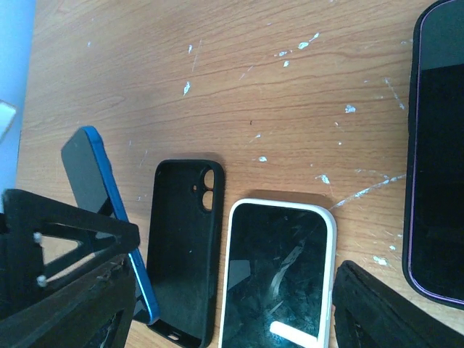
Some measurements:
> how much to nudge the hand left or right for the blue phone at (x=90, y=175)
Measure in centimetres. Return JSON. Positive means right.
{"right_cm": -10.5}
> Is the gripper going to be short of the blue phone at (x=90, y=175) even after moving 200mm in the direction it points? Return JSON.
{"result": false}
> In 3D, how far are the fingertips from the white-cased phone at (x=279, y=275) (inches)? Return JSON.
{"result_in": 3.8}
